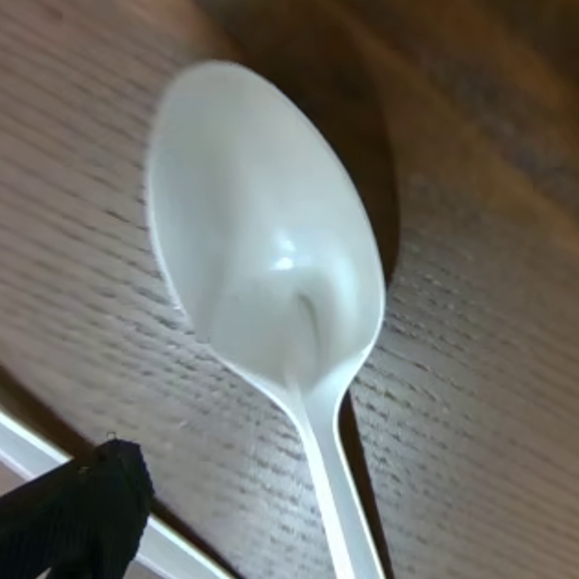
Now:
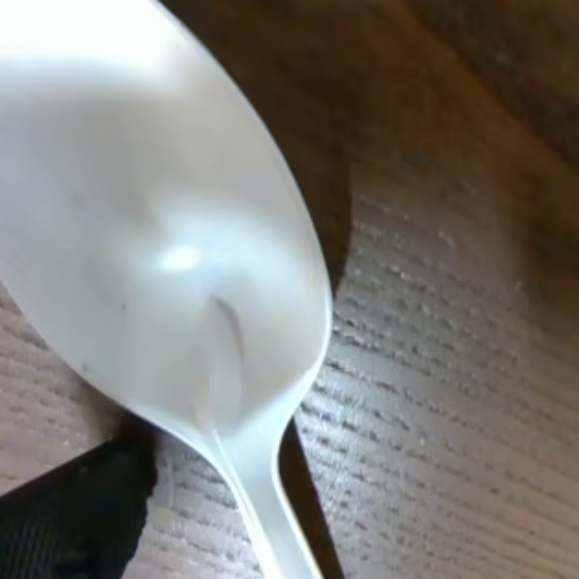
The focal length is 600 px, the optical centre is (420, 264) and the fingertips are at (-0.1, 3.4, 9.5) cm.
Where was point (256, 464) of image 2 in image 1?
[323, 418]
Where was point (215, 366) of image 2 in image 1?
[297, 343]
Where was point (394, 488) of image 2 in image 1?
[422, 448]
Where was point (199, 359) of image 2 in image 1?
[285, 337]
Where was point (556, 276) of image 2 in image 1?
[547, 285]
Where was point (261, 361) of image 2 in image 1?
[331, 338]
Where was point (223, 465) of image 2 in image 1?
[299, 418]
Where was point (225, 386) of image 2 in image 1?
[303, 358]
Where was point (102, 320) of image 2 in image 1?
[218, 305]
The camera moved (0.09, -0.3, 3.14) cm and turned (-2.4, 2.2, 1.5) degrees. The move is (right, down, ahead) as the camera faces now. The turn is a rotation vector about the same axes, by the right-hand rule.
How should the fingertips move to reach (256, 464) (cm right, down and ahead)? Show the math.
Same point in image 1: (323, 418)
Lens distortion: small
Corrected for the turn = (323, 418) rotated by (2.4, -2.2, -1.5) degrees = (304, 395)
Shift in y = 395 − 464 = -69 px
Pixels from centre = 395 − 264 = 131 px
Depth = (focal length × move down − pixels from centre × move ahead) / shift = (600 × (-0.3) − 131 × 3.14) / (-69) = (-180 − 411.34) / (-69) = -591.34 / (-69) = 8.6 cm
Right of the camera = (x − centre x) × depth / focal length = (256 − 420) × 8.6 / 600 = -2.4 cm
Down from the camera = (y − centre y) × depth / focal length = (464 − 264) × 8.6 / 600 = 2.9 cm
From the fingertips = (right, down, depth) − fingertips = (-2.4, 2.9, 8.6) − (-0.1, 3.4, 9.5) = (-2.3, -0.5, -0.9) cm
If I closed now, would that point be between the fingertips? maybe
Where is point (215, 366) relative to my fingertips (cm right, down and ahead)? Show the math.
Same point in image 1: (297, 343)
Lens distortion: small
Corrected for the turn = (297, 343) rotated by (2.4, -2.2, -1.5) degrees = (275, 322)
Shift in x = 275 − 215 = 60 px
Pixels from centre = 275 − 420 = -145 px
Depth = (focal length × move right − pixels from centre × move ahead) / shift = (600 × 0.09 − (-145) × 3.14) / 60 = (54 − (-455.3)) / 60 = 509.3 / 60 = 8.5 cm
Right of the camera = (x − centre x) × depth / focal length = (215 − 420) × 8.5 / 600 = -2.9 cm
Down from the camera = (y − centre y) × depth / focal length = (366 − 264) × 8.5 / 600 = 1.4 cm
From the fingertips = (right, down, depth) − fingertips = (-2.9, 1.4, 8.5) − (-0.1, 3.4, 9.5) = (-2.8, -2.0, -1.0) cm
If I closed now, would that point be between the fingertips? no
